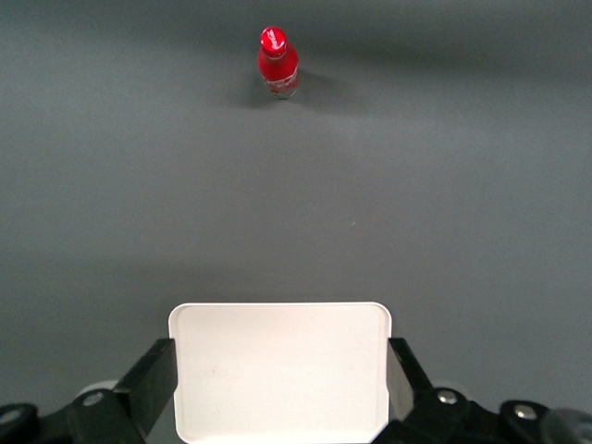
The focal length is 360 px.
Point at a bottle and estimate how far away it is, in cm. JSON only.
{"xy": [278, 57], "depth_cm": 40.1}
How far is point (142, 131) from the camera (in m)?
0.554
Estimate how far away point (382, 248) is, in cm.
58.9
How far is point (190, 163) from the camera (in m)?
0.563
